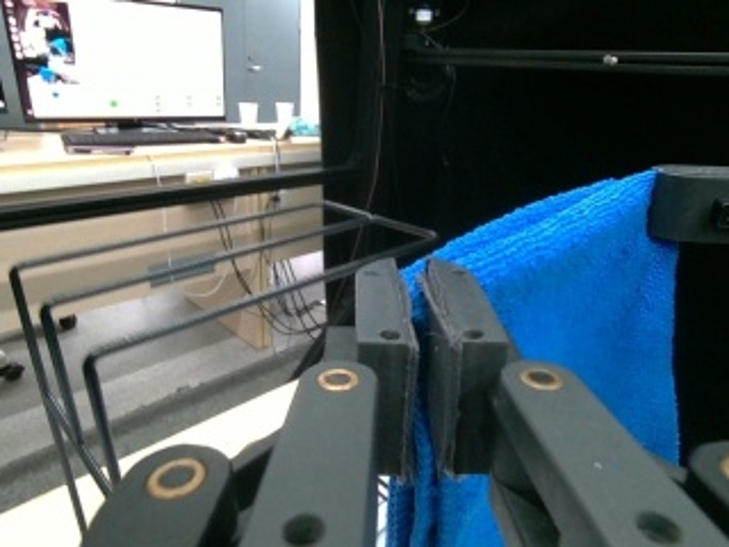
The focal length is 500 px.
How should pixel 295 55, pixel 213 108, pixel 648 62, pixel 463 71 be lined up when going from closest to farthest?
pixel 648 62
pixel 463 71
pixel 213 108
pixel 295 55

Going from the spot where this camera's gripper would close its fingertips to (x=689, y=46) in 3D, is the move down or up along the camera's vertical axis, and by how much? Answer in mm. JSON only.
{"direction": "up", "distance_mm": 445}

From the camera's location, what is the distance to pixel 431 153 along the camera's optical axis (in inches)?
59.54

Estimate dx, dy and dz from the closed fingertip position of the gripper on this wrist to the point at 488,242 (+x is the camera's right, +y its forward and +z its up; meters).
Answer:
(0.026, 0.027, 0.016)

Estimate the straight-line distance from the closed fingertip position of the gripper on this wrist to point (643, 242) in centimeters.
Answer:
12.1

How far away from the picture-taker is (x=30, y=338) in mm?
249

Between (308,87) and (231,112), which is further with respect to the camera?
(308,87)

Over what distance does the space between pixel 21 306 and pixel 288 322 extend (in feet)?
5.74

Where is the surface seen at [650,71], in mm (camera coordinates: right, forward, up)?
(562, 970, 397)

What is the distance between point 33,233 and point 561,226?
1.39m

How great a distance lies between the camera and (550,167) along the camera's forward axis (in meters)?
1.26

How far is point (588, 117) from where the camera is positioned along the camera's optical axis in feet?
3.76

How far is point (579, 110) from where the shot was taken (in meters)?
1.16

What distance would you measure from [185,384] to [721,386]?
146.2 cm

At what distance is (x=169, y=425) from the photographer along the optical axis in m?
1.43

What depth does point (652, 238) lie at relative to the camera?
0.611 feet

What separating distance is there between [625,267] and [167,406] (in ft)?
5.08

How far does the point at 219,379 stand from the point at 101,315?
0.69 meters

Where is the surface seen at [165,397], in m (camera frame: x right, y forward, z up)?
(-0.625, 1.539, -0.389)

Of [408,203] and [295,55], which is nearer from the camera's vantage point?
[408,203]

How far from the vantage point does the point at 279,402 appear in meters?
0.59

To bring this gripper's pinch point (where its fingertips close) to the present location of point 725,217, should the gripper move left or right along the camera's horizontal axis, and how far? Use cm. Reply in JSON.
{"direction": "right", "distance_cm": 11.5}

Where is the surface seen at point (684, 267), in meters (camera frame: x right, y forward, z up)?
(0.680, 1.049, 0.012)

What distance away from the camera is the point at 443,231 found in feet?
5.21

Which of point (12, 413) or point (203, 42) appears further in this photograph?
point (203, 42)

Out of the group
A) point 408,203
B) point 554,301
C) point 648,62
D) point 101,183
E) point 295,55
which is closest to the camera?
point 554,301

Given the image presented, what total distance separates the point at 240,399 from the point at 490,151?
1.06m
